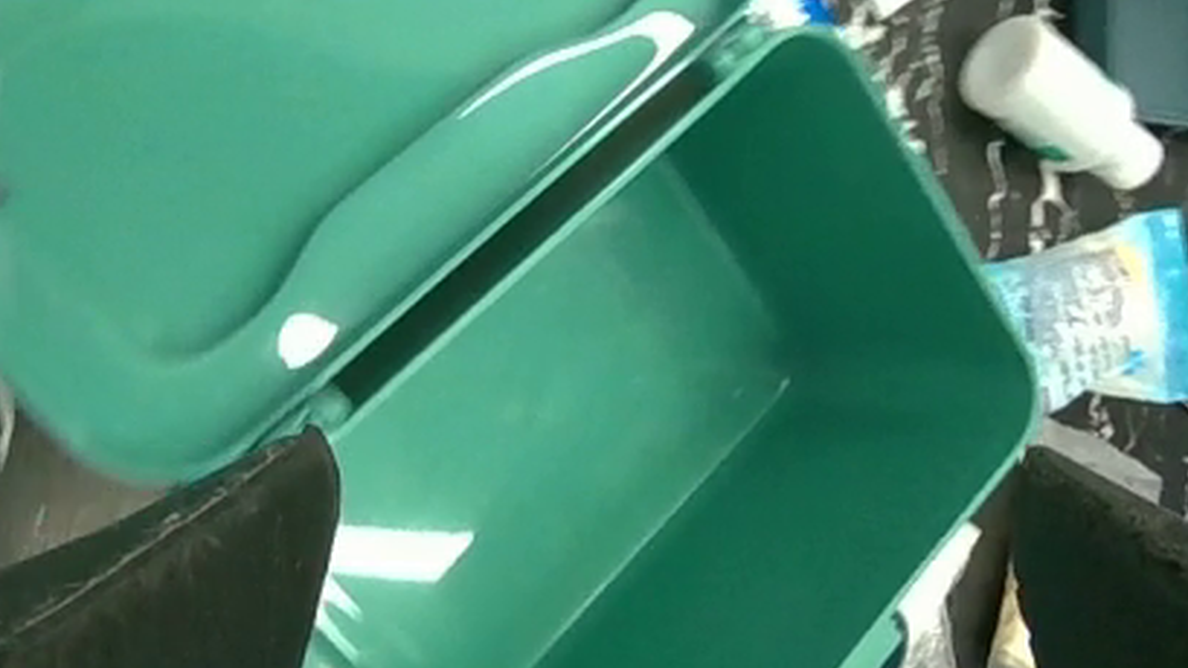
- Edge to edge, how wide is the white bottle seen at (1026, 79) (metres)?
- Around 0.041 m.
- Compute the depth of the white bottle seen at (1026, 79) in camera coordinates. Use metres.
- Around 0.477 m.
